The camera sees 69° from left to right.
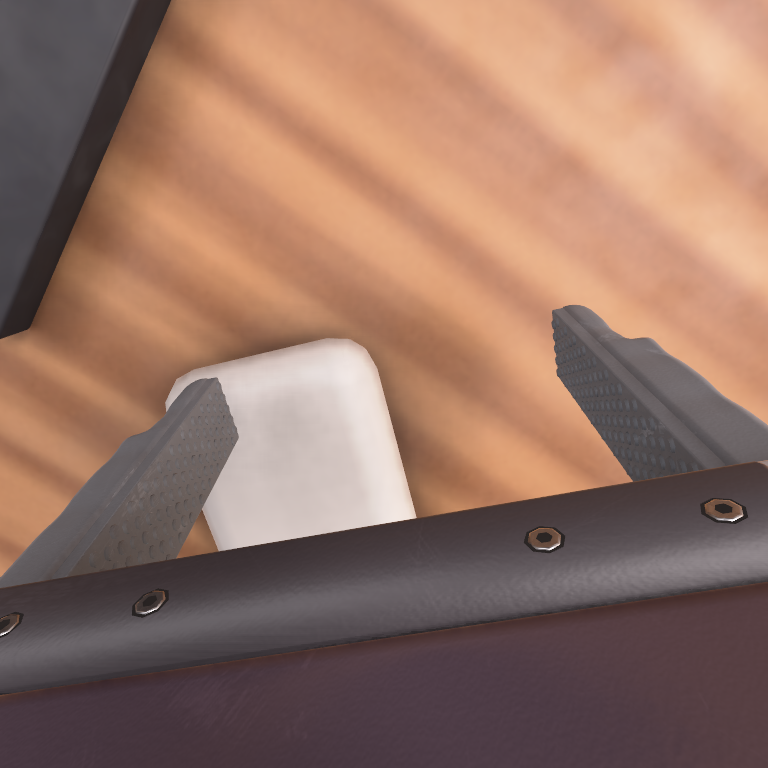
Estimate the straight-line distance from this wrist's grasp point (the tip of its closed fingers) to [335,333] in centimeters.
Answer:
5.9

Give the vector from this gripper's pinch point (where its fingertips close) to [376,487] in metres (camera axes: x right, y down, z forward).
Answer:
(-0.004, 0.044, 0.038)

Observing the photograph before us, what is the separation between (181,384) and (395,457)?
0.299 ft

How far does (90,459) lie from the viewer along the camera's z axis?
0.262m

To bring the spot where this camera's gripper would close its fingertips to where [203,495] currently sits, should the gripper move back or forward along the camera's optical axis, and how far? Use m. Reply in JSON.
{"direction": "back", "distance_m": 0.028}

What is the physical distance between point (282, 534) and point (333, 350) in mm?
81

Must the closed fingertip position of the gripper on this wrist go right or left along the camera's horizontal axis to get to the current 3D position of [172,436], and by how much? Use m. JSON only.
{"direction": "left", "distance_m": 0.058}

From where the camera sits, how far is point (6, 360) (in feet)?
0.813

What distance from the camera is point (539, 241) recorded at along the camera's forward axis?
22.1 centimetres

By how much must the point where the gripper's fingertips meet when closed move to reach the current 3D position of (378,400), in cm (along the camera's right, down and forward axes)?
(-0.3, 0.9, 3.5)

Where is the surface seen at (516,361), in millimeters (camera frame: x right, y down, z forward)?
(57, -10, 238)

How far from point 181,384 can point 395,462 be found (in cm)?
9.2

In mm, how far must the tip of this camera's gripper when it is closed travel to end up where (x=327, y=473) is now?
57

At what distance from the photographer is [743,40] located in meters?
0.196

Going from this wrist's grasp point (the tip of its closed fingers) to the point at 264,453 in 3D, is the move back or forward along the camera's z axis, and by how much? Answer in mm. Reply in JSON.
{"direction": "forward", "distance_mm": 33}

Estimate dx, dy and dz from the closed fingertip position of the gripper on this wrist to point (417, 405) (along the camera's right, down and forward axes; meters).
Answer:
(0.014, 0.012, 0.060)

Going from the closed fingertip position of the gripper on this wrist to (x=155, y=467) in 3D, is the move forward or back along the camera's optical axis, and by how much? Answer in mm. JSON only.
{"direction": "back", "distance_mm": 49}

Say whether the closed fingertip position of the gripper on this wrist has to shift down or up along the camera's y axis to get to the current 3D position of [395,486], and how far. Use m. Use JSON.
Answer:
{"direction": "down", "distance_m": 0.045}

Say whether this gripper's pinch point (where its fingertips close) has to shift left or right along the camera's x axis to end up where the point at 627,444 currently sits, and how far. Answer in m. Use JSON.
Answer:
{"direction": "right", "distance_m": 0.054}

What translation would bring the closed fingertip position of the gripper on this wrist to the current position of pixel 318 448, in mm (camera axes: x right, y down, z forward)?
(-27, 28, 32)
